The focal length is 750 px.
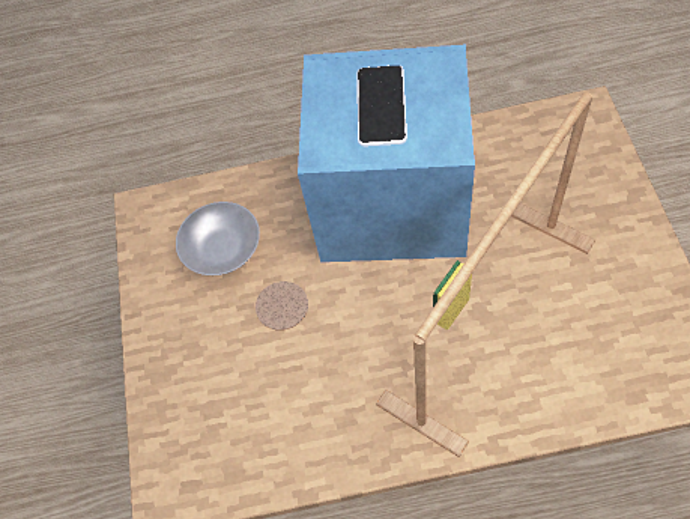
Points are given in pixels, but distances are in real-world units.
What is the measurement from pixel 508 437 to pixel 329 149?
1.772ft

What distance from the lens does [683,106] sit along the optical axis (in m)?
2.56

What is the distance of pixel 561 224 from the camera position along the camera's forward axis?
1.37 metres

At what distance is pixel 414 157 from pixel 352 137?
10.4 cm

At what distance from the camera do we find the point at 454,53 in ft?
4.06

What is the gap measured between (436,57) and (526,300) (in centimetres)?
44.1

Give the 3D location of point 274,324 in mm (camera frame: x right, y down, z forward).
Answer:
(-127, 116, 1334)

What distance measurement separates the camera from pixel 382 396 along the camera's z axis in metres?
1.24

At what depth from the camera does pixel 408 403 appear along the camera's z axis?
123.0 centimetres

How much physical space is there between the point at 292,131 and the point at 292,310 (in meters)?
1.45

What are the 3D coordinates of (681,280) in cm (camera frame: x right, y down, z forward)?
(58.4, 3.7, 130.3)

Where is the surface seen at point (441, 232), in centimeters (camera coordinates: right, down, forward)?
(16.6, -4.6, 129.3)

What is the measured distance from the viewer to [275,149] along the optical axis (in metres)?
2.65

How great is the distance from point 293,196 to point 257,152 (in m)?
1.22

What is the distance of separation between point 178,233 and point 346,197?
1.244ft

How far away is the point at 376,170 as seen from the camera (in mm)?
1140

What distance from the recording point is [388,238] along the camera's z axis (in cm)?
131.3

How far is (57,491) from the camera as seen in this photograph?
2.12 m
